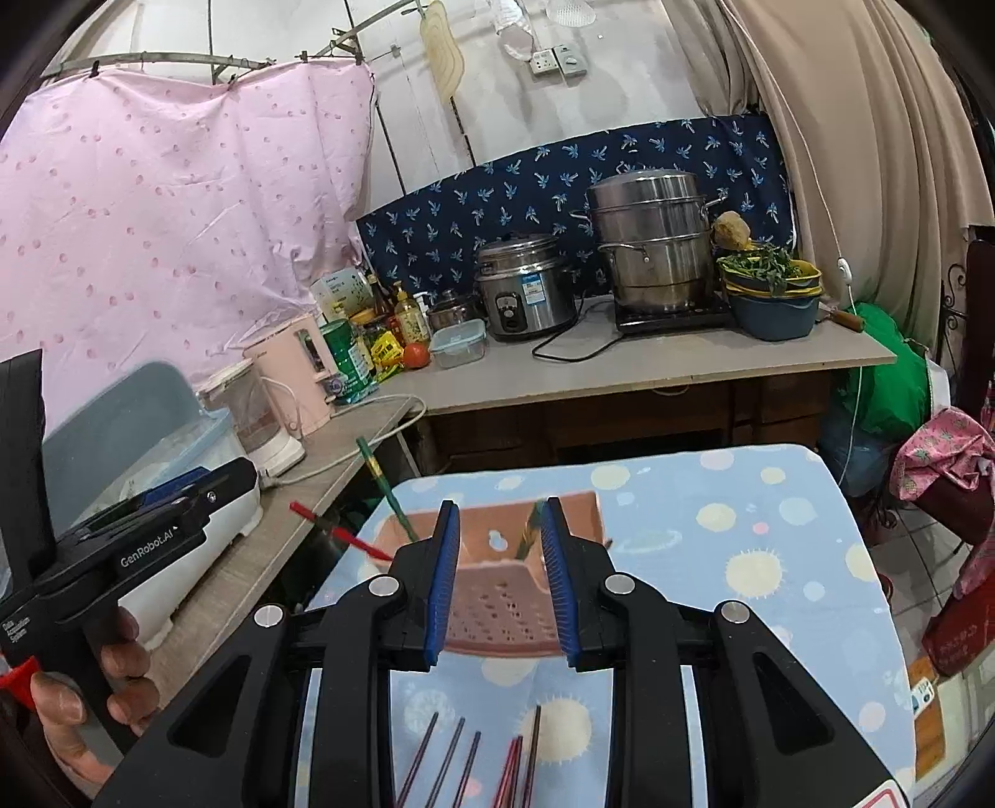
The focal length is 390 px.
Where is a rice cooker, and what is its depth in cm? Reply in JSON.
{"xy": [523, 279], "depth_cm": 90.5}
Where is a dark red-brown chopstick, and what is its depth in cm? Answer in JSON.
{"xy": [474, 744], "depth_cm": 23.8}
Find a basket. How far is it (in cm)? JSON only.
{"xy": [502, 604], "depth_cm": 27.3}
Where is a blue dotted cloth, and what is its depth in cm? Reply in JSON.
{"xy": [758, 526], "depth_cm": 34.4}
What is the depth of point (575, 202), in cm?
100.9
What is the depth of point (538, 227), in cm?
108.4
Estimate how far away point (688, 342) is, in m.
0.743
